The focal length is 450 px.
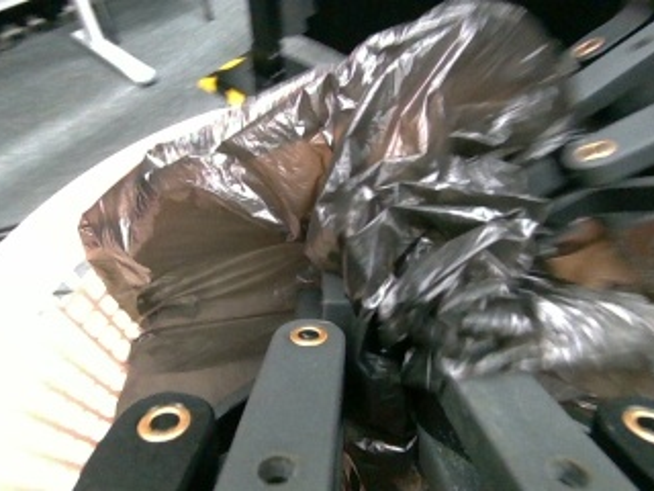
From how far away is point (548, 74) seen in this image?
94 millimetres

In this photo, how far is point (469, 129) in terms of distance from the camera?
0.308 ft

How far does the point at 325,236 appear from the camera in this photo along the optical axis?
94 mm

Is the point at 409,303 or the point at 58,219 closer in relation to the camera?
the point at 409,303

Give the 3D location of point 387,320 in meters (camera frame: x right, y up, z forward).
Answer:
(0.011, -0.013, 0.080)

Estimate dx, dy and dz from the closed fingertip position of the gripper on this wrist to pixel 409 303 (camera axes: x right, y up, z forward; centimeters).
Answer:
(0.6, -0.3, -3.5)

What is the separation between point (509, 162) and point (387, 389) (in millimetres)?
52

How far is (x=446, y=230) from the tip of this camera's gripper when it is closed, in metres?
0.03

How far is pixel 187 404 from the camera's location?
0.06m

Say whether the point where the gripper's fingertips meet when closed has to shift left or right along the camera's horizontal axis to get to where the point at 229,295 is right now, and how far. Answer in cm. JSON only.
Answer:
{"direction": "left", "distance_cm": 3.8}

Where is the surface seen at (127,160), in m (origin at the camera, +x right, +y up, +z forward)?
(-0.083, 0.035, 0.183)

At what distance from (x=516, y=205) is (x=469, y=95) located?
0.03 meters

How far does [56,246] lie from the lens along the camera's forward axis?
167 millimetres

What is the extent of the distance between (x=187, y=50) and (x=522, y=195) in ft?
6.72

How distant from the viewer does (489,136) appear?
0.305 ft

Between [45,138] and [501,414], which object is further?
[45,138]

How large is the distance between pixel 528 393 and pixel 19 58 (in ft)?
7.57

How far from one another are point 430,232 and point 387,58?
1.75 inches

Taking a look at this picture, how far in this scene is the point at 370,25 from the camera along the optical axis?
4.809 ft

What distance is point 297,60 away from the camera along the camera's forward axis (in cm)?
167.9

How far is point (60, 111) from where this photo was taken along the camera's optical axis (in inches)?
63.01

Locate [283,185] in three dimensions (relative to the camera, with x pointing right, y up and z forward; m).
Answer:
(-0.011, 0.015, 0.113)

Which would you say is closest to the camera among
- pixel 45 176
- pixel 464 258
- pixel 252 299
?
pixel 464 258

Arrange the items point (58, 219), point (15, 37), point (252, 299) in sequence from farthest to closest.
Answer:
point (15, 37) > point (58, 219) > point (252, 299)

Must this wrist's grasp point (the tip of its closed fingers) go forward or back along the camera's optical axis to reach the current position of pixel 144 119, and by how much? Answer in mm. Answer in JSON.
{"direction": "forward", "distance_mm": 1472}

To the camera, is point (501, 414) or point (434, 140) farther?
point (434, 140)
